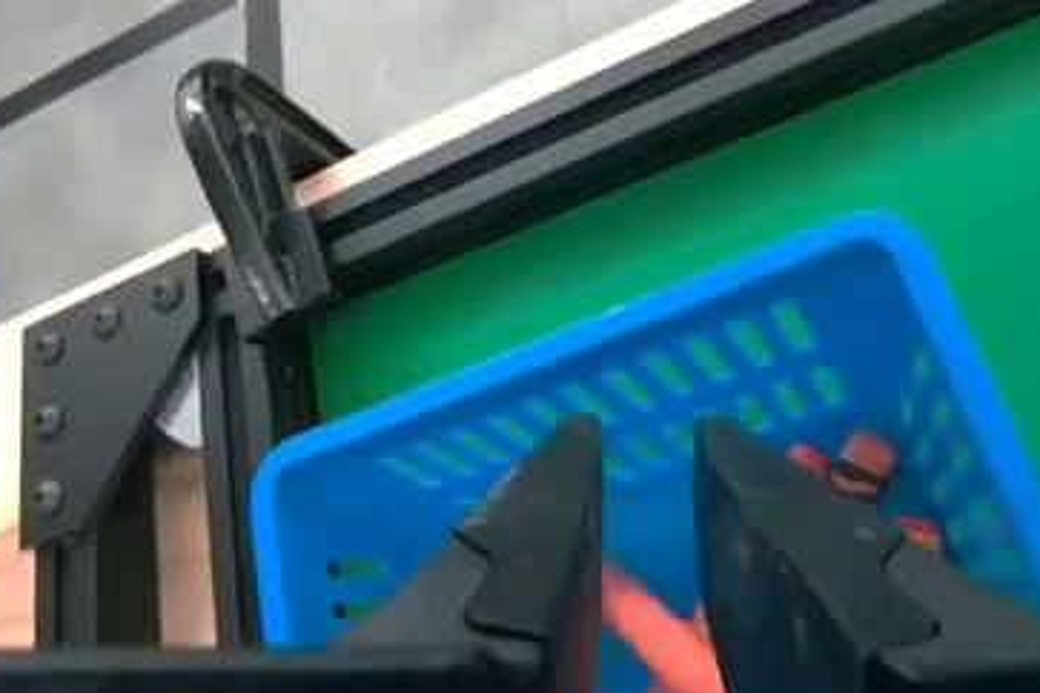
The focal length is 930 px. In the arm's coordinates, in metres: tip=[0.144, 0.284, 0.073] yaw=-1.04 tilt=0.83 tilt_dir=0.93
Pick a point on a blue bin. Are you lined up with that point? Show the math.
Blue bin: at (786, 347)
Where the gripper would land, going straight down: (779, 540)
Gap right in the image ≈ 0.011 m
Gap up in the image ≈ 0.025 m
Image right, in the arm's axes = (cos(yaw), sin(yaw)) = (cos(-1.04), sin(-1.04)) = (0.506, -0.862)
Image up, in the arm's axes = (-sin(yaw), cos(yaw)) = (0.862, 0.506)
Move = gap right × image right + gap up × image up = 0.011 × (0.506, -0.862) + 0.025 × (0.862, 0.506) = (0.027, 0.003) m
New position = tip + move = (0.144, 0.284) + (0.027, 0.003) = (0.171, 0.287) m
Distance to move = √(0.027² + 0.003²) = 0.027 m
Lined up (within 0.02 m)? 0.027 ≥ 0.02, so no
